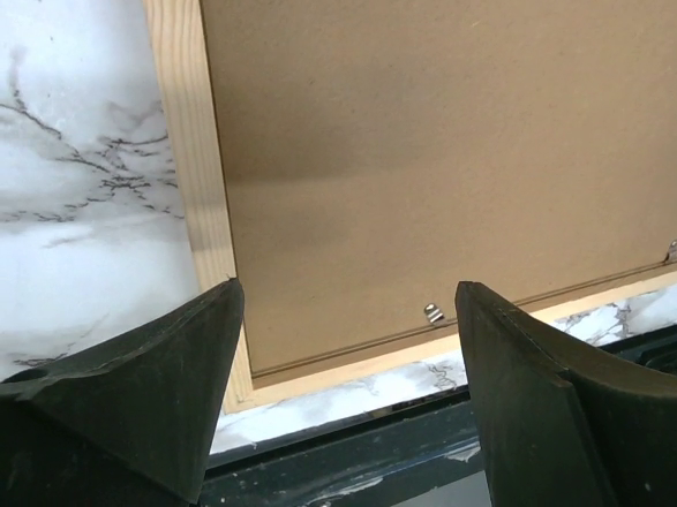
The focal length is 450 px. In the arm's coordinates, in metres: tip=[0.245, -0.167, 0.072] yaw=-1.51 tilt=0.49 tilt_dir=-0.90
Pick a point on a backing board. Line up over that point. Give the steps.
Backing board: at (513, 123)
Going straight down, the gripper lands at: (304, 213)
Error right in the image: about 0.105 m
Error up in the image: about 0.023 m
Image right, in the arm's axes = (cos(yaw), sin(yaw)) = (cos(-1.51), sin(-1.51)) = (0.061, -0.998)
Image up, in the arm's axes = (-sin(yaw), cos(yaw)) = (0.998, 0.061)
Move = error right * image right + error up * image up = 0.105 * (0.061, -0.998) + 0.023 * (0.998, 0.061) = (0.029, -0.103) m
Goal = tip + move = (0.245, -0.167) + (0.029, -0.103) = (0.274, -0.270) m
Distance to move = sqrt(0.029^2 + (-0.103)^2) = 0.107 m
Lined up to begin with (within 0.02 m)? 0.107 >= 0.02, so no
